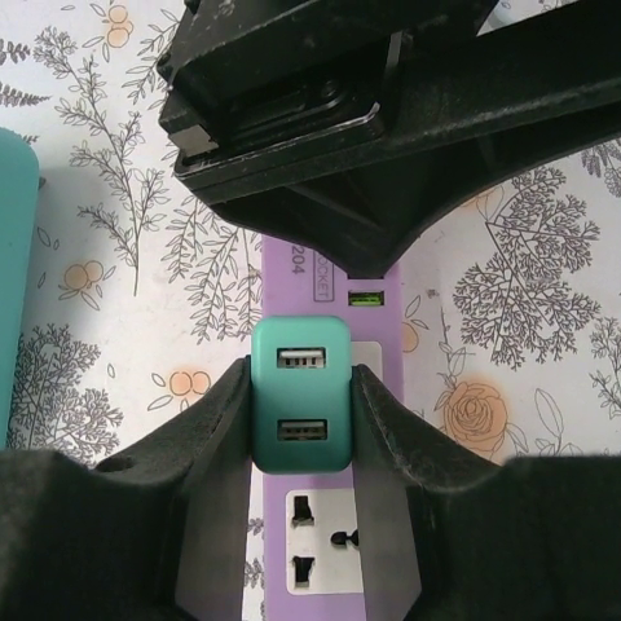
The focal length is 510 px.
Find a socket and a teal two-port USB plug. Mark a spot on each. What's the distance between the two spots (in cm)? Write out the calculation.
Socket: pixel (327, 545), depth ≈ 16.9 cm
Teal two-port USB plug: pixel (302, 408), depth ≈ 12.7 cm
Gap in the image plane ≈ 5.4 cm
Depth gap = 16.9 - 12.7 = 4.2 cm
Straight-line distance = √(gap in the image plane² + depth gap²) = √(5.4² + 4.2²) = 6.8 cm
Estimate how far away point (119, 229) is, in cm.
21.1
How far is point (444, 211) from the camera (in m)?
0.124
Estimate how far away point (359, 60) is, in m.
0.090
